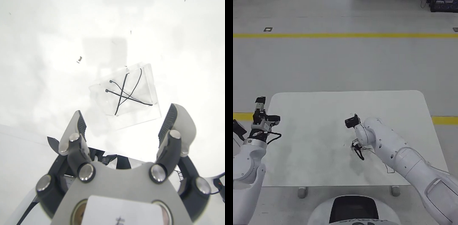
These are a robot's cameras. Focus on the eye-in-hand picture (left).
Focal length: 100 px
measured distance the spot at pixel (155,57) to the small dark scrap near (79,60) = 128 millimetres
the spot at pixel (212,147) vs the small dark scrap near (79,60) nearer = The small dark scrap near (79,60)
farther of the spot at pixel (155,57) and the spot at pixel (222,146) = The spot at pixel (222,146)
the spot at pixel (20,54) z-depth = 168 millimetres
the spot at pixel (95,60) distance from viewpoint = 158 millimetres
true distance the spot at pixel (20,54) to the spot at pixel (222,146) = 492 millimetres
the spot at pixel (95,60)–the spot at pixel (211,66) distance = 198 millimetres
